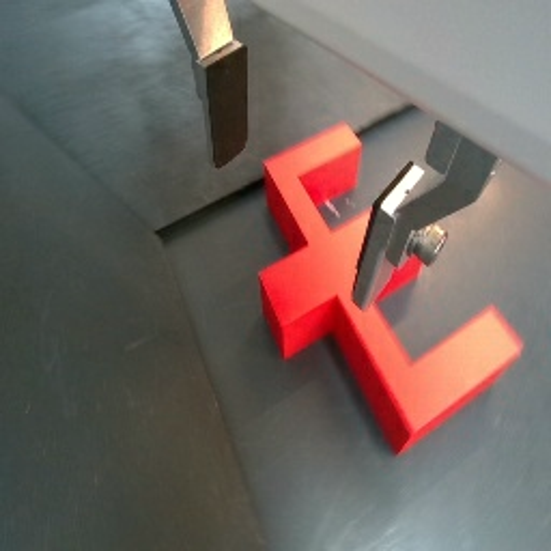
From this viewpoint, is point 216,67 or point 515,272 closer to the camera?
point 216,67

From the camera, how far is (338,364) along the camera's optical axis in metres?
0.196

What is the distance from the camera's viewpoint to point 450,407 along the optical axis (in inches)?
6.29

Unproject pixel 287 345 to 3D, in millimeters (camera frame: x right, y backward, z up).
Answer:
(10, -190, -29)

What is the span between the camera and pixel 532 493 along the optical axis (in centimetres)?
16.2

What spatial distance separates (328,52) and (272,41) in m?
0.046

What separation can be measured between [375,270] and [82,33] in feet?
0.731

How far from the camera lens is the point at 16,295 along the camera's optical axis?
0.445 feet

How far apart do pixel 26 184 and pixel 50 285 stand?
0.179ft

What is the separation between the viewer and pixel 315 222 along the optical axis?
20.6 centimetres

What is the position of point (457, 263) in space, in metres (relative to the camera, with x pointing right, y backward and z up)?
(0.126, -0.224, 0.007)

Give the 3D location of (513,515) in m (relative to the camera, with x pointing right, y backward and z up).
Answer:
(0.116, -0.158, -0.084)

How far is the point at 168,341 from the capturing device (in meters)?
0.184

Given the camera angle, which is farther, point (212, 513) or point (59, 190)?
point (59, 190)

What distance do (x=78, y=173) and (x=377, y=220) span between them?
0.193 meters

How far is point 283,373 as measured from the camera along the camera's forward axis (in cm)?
19.6

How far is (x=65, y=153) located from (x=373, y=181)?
218 millimetres

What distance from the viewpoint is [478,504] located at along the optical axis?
0.528 feet

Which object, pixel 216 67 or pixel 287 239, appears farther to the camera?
pixel 287 239

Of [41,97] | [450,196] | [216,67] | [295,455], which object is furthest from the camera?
[41,97]

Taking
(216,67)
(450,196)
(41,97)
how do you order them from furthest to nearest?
(41,97) → (216,67) → (450,196)

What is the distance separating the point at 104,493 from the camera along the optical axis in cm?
11.7

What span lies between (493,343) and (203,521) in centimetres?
15.0
